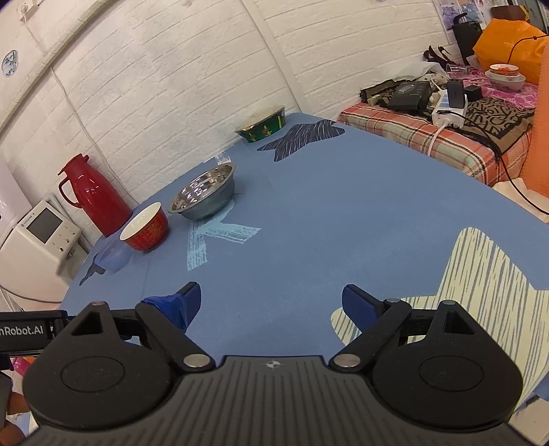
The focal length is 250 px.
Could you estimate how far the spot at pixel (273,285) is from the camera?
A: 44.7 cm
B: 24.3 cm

B

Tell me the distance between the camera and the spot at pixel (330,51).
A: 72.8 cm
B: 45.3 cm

A

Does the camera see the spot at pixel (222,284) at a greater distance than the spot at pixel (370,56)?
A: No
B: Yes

A

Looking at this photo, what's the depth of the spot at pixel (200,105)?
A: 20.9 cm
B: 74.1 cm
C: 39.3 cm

B

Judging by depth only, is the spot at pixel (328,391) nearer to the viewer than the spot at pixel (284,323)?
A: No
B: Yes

B

